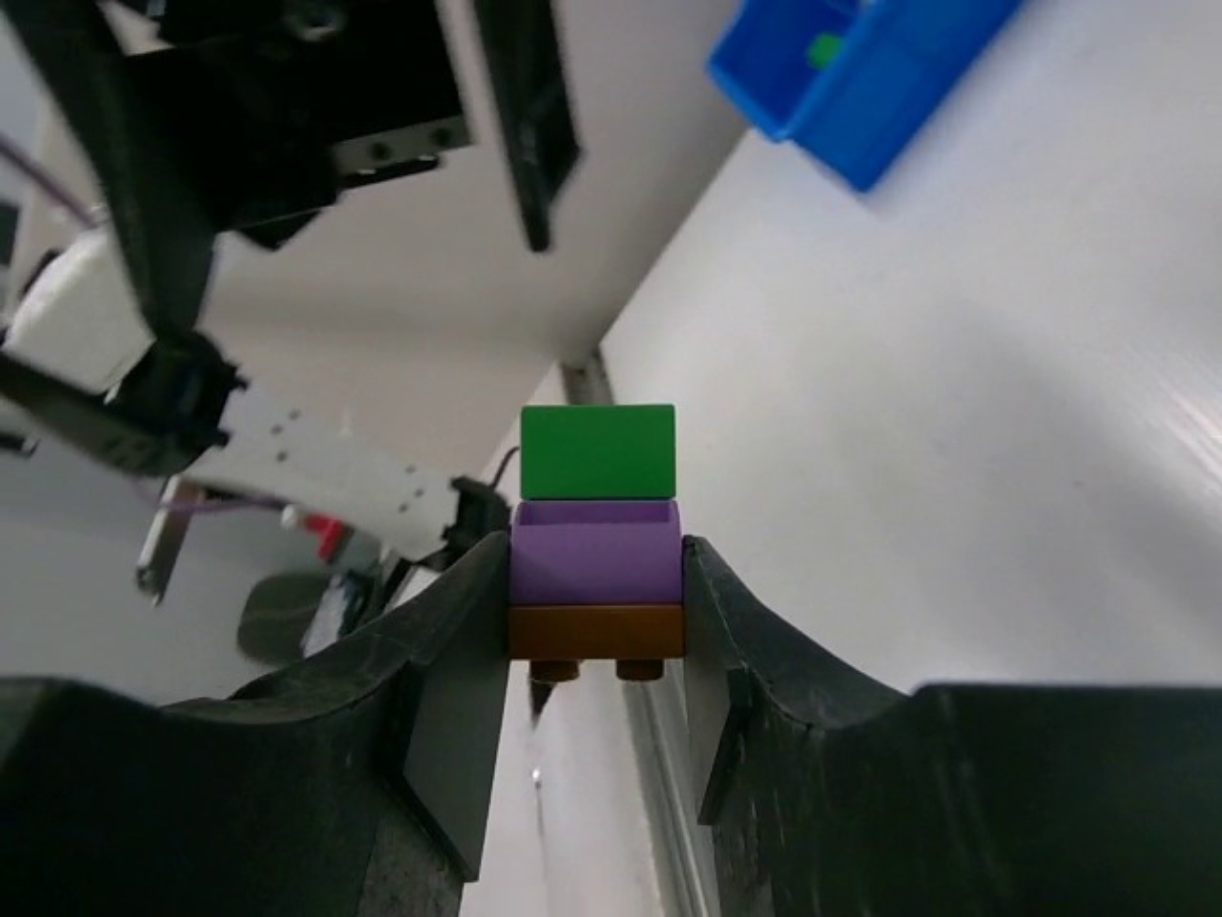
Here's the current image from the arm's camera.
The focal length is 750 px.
Q: The blue bin located at column 854, row 106 is the target. Which way does the orange-brown block located at column 545, row 631 have to move in the image to reach it, right or left? Format: JSON
A: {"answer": "right"}
Q: Take the small green plastic block located at column 583, row 453 as the reference point: in the frame, is the blue bin located at column 854, row 106 up or down from it? Format: JSON
A: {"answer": "up"}
Q: Using the small green plastic block located at column 583, row 453 as the baseline, is the blue bin located at column 854, row 106 farther from the camera or closer to it? Format: JSON
A: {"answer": "farther"}
Q: Work out the camera-relative left/right, up/down and forward/back move that takes the small green plastic block located at column 583, row 453 to the spot where the orange-brown block located at column 545, row 631 is. Use cm. Positive means left and up and forward. Format: JSON
A: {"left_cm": 0.6, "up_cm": -3.2, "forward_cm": -1.8}
